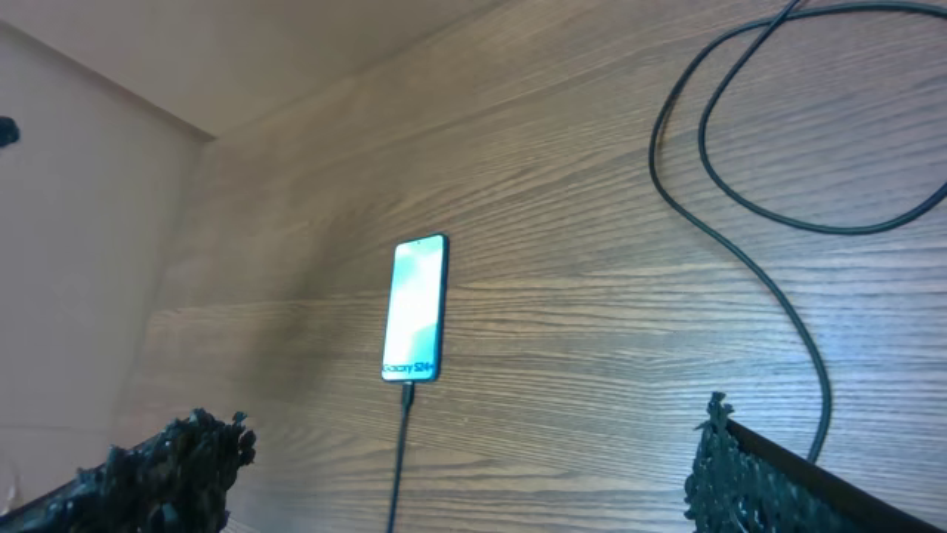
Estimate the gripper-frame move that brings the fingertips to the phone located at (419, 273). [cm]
The gripper should go 5.8 cm to the left, 15.8 cm down and 40.7 cm forward.

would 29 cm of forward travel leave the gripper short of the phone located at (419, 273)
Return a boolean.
true

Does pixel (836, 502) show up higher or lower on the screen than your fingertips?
Pixel (836, 502) is lower in the image.

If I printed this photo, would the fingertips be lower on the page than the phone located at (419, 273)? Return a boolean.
True.

